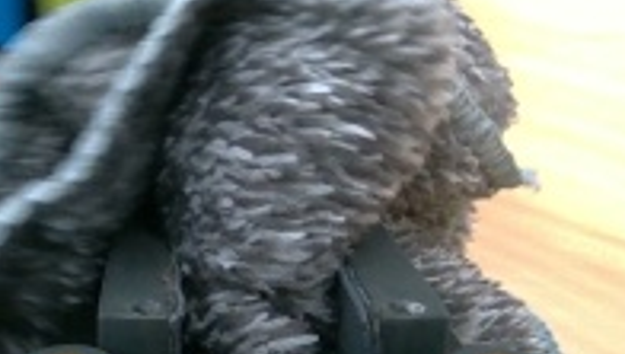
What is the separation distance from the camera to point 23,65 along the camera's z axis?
3.05 inches

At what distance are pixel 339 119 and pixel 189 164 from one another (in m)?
0.02

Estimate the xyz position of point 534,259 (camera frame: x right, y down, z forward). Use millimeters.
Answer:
(64, 25, 219)

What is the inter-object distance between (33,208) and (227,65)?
2.9 centimetres

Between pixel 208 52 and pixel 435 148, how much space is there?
3.5 centimetres

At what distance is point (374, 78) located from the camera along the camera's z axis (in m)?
0.09

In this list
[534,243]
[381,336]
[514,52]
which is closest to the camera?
[381,336]

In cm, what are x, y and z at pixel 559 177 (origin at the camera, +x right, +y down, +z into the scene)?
(7.8, 0.1, 24.3)

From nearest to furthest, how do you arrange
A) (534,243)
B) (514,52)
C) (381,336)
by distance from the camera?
1. (381,336)
2. (534,243)
3. (514,52)

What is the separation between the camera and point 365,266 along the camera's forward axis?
0.08 metres

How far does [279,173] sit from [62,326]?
0.03 m

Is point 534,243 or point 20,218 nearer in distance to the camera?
point 20,218

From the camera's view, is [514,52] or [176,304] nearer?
[176,304]

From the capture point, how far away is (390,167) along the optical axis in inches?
3.42

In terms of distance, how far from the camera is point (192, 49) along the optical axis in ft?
0.28

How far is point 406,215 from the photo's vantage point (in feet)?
0.34

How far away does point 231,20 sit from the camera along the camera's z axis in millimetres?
86

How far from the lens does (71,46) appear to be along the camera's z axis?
7.9 cm

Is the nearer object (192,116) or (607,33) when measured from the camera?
(192,116)

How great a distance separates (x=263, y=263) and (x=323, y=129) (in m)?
0.02

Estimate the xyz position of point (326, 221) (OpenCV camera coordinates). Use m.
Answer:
(0.001, 0.005, 0.083)

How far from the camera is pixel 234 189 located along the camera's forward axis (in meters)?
0.08
